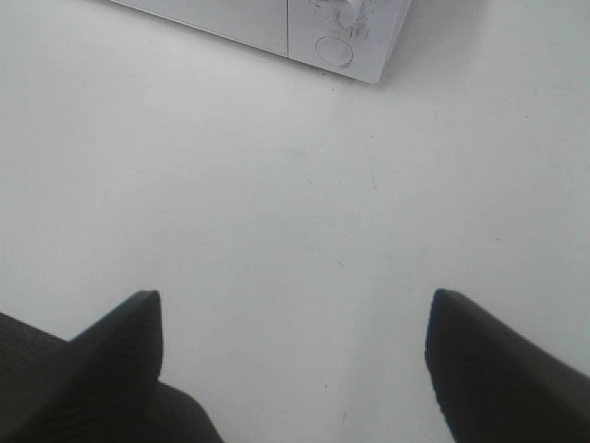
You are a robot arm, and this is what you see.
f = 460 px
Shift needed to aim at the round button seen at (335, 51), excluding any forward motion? right: 4.4 centimetres; up: 5.1 centimetres
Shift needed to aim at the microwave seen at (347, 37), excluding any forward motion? right: 5.2 centimetres; up: 6.4 centimetres
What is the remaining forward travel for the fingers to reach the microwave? ~32.7 centimetres
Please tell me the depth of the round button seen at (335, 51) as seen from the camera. ~42.6 centimetres
